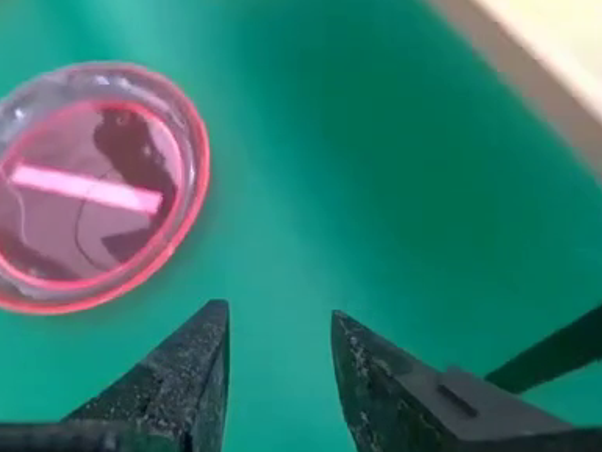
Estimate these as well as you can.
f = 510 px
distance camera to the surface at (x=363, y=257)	25 cm
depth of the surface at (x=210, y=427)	8 cm
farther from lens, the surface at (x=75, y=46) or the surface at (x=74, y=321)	The surface at (x=75, y=46)
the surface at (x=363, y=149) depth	27 cm
